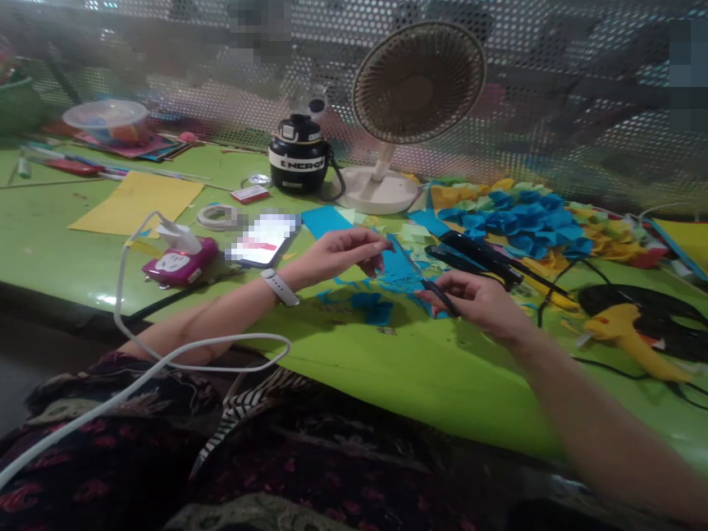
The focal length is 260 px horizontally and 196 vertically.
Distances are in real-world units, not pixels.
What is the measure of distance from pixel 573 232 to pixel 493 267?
0.639 feet

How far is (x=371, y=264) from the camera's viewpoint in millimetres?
308

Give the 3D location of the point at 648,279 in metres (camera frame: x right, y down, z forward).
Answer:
(0.521, 0.032, 0.538)

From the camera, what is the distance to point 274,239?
0.414 metres

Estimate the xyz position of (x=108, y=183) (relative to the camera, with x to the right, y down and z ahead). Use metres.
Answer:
(-0.498, -0.219, 0.446)

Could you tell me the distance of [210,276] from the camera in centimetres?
34.4

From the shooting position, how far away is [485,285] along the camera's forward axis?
29.0cm

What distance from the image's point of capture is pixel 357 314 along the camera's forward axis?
353 millimetres

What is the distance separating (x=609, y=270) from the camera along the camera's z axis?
549 mm

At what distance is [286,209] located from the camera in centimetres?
47.8

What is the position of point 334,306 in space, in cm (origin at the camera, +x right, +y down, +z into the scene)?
(-2.9, 7.5, 35.5)

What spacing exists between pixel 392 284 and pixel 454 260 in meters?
0.132

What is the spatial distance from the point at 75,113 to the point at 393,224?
2.465 feet

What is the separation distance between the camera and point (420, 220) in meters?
0.539

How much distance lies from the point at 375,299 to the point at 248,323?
16.6 cm

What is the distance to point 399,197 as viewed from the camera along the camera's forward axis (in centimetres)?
54.0

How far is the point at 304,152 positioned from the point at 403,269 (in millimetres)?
332

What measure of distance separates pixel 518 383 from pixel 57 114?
1137 millimetres
